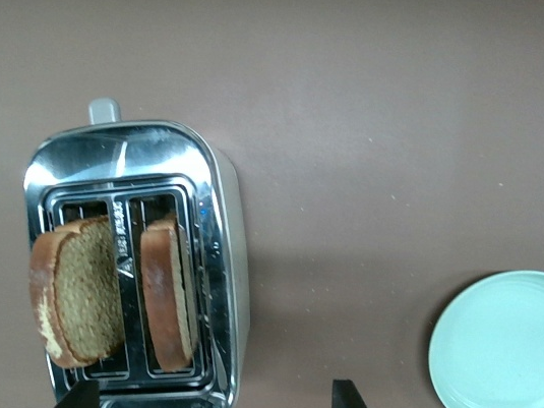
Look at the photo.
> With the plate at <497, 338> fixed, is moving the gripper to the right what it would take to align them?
Yes.
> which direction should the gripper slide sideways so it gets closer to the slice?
Left.
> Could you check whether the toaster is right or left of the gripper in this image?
Left.
